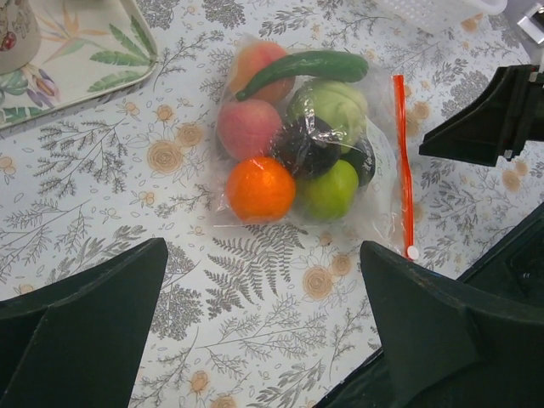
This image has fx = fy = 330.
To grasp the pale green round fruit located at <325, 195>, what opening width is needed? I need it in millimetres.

About 73 mm

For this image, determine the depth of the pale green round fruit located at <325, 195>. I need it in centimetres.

About 35.5 cm

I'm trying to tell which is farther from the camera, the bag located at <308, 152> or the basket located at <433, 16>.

The basket

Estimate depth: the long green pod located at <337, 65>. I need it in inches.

About 14.5 in

